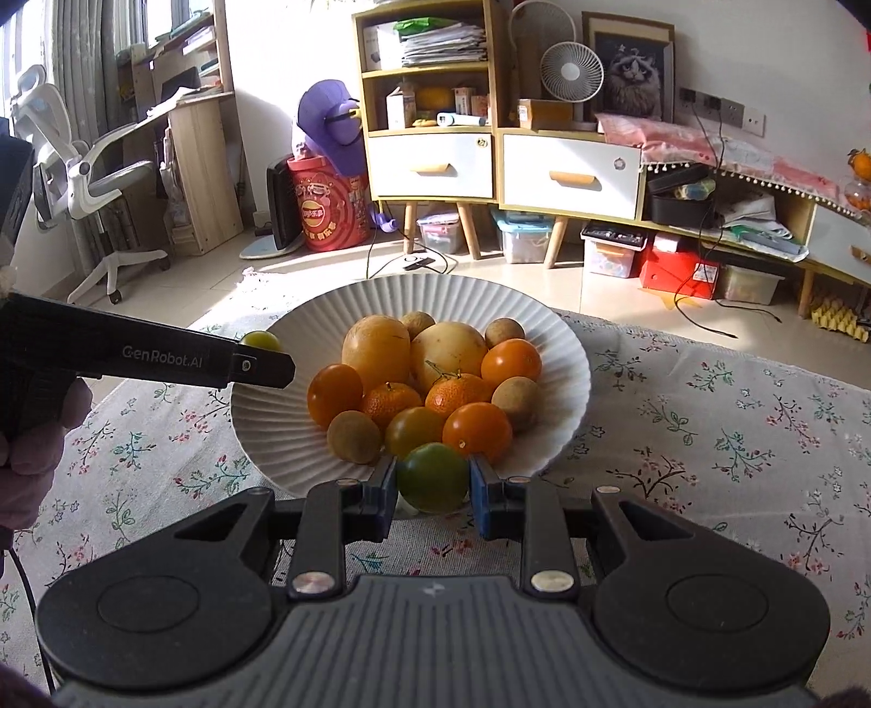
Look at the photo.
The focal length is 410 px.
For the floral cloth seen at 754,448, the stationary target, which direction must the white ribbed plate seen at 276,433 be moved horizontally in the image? right
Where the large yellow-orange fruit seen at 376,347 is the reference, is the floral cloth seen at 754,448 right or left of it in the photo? right
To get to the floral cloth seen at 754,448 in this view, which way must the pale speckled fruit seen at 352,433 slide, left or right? right
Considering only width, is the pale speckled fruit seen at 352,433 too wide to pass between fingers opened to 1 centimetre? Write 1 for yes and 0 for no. 1
